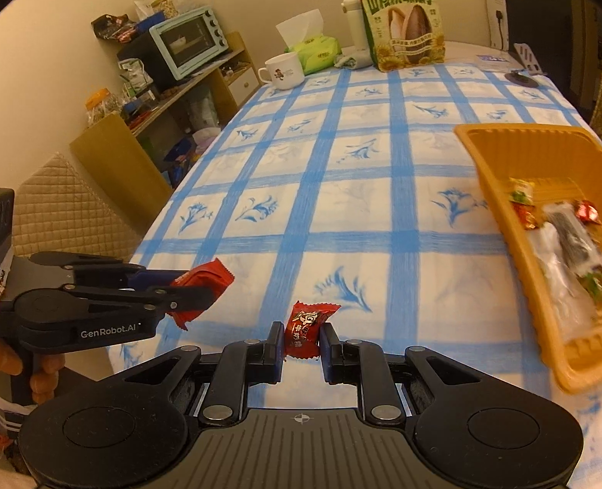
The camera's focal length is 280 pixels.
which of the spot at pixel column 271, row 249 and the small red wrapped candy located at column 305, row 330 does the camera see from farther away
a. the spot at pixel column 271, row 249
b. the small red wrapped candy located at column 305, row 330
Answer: a. the spot at pixel column 271, row 249
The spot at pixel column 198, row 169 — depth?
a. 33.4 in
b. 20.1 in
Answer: b. 20.1 in
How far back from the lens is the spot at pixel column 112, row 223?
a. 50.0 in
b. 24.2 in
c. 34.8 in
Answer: c. 34.8 in
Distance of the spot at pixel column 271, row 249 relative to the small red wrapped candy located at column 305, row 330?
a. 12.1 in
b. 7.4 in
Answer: b. 7.4 in
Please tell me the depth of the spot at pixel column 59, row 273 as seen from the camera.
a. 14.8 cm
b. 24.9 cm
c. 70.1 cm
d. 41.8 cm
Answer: a. 14.8 cm
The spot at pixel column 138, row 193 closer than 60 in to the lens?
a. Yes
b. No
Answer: a. Yes
